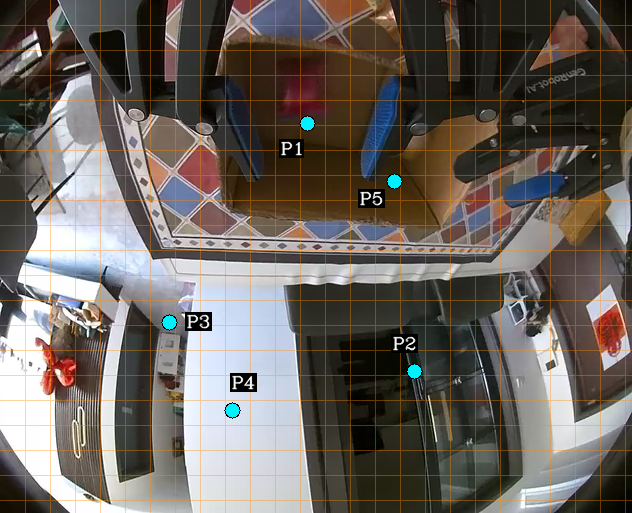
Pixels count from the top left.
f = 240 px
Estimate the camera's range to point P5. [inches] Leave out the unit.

11.3

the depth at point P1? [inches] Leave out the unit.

11.3

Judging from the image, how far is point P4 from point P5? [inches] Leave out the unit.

48.0

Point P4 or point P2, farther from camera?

point P2

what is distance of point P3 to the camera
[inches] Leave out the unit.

100.4

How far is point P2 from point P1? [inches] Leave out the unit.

60.6

